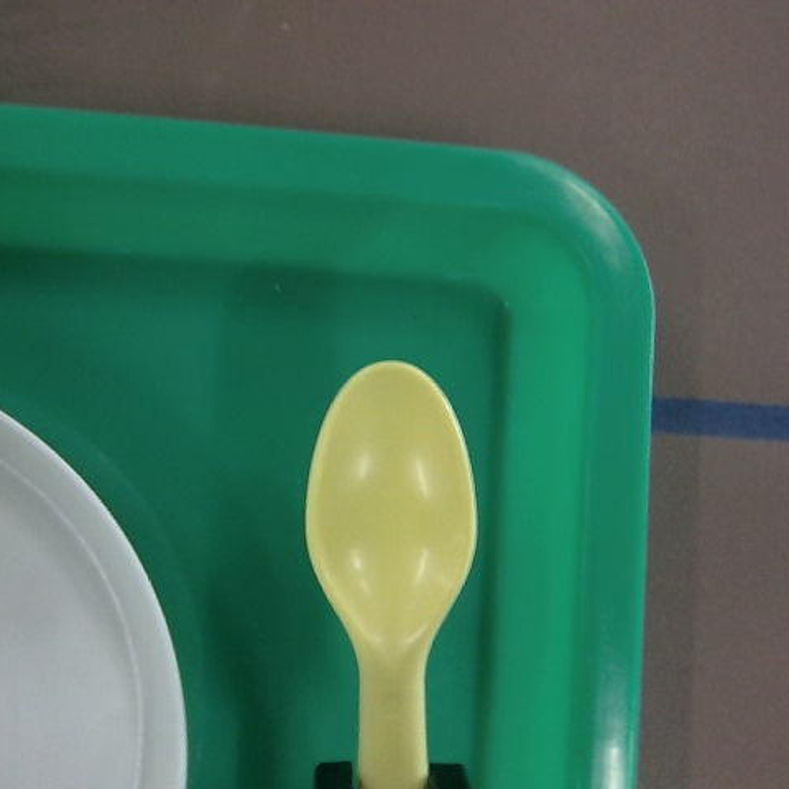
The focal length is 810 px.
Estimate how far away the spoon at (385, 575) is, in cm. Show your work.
True size ~ 3.2 cm
Edges: (316, 575), (467, 575)
Size in the image = 467 - 316 = 151 px
Distance = focal length * true size / size in the image = 810 * 3.2 / 151 = 17.2 cm
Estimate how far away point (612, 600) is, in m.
0.184
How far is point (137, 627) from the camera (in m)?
0.189
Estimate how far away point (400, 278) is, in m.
0.214
